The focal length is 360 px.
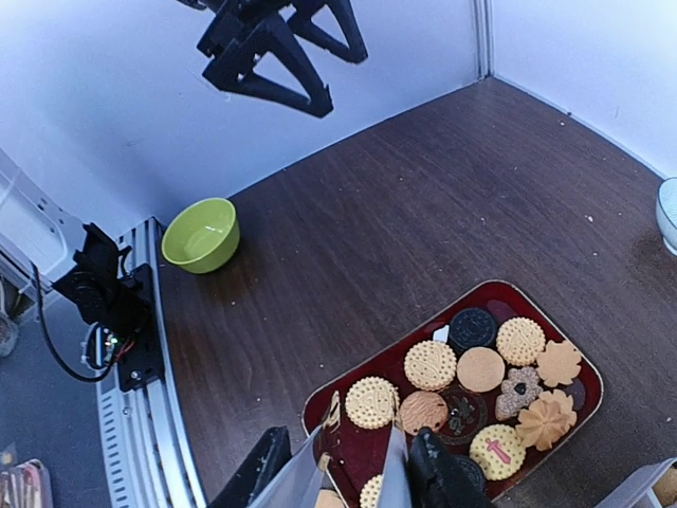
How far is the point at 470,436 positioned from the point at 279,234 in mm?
337

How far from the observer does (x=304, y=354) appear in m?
0.356

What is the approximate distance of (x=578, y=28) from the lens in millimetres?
407

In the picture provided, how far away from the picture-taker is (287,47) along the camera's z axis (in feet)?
0.603

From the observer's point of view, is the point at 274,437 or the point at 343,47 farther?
the point at 343,47

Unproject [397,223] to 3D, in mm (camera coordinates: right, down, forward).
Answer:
(65, -34, 438)

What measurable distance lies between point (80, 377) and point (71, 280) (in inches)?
5.99

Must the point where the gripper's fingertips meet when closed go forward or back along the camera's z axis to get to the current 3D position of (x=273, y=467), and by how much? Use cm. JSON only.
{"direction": "back", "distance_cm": 2.1}

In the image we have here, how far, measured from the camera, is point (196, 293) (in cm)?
44.3

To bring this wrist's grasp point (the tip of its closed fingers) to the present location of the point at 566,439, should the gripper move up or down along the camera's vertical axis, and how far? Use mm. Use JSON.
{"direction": "down", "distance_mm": 98}

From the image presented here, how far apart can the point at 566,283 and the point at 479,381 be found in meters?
0.149

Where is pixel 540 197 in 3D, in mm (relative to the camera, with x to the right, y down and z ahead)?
(251, -69, 410)

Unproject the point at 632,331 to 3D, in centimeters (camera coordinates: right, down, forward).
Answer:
(29.1, 8.1, 27.5)

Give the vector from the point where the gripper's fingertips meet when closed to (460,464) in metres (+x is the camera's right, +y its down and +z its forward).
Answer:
(0.088, 0.108, 0.140)

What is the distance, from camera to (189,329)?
0.409 m

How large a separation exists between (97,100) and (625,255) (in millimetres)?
733

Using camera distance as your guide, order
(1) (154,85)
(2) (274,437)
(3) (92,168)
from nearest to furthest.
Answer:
1. (2) (274,437)
2. (1) (154,85)
3. (3) (92,168)

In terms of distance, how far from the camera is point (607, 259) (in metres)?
0.332

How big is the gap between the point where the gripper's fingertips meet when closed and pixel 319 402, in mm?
231

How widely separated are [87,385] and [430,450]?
1.650ft

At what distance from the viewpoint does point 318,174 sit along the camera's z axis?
0.536m

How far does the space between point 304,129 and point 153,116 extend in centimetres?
25.8

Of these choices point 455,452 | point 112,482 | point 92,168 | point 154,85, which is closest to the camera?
point 455,452

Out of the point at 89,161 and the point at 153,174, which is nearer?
the point at 89,161

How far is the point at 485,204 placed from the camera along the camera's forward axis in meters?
0.424

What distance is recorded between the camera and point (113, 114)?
0.441 meters

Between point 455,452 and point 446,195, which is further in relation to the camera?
point 446,195
